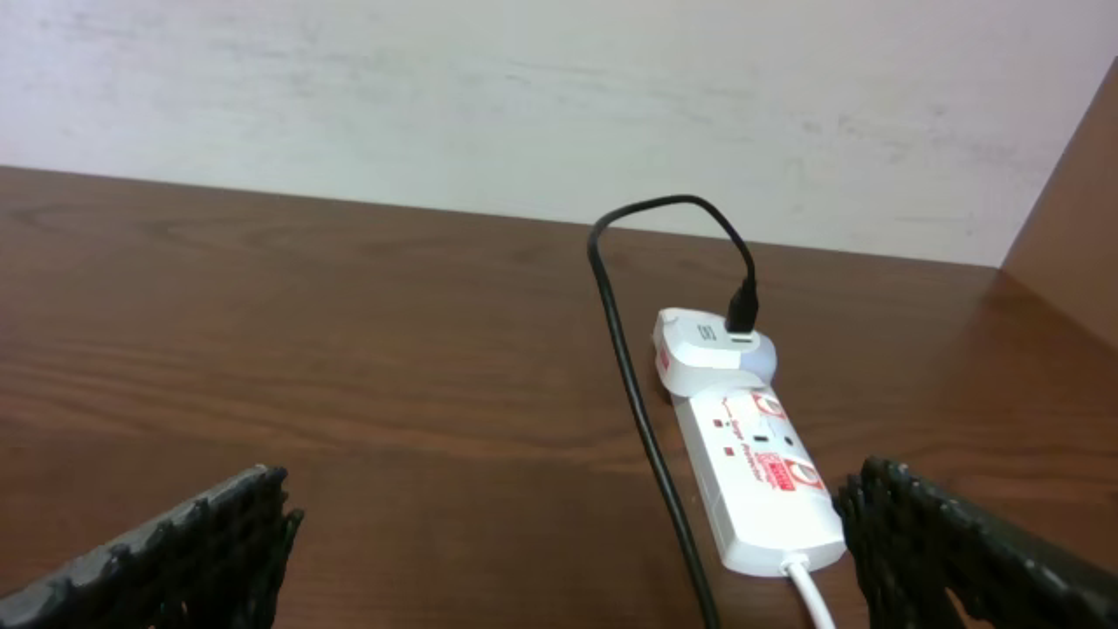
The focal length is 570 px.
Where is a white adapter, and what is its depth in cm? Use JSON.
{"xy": [766, 498], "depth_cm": 27.5}
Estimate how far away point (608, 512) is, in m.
0.29
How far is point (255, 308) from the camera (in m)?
0.41
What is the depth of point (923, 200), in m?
0.60
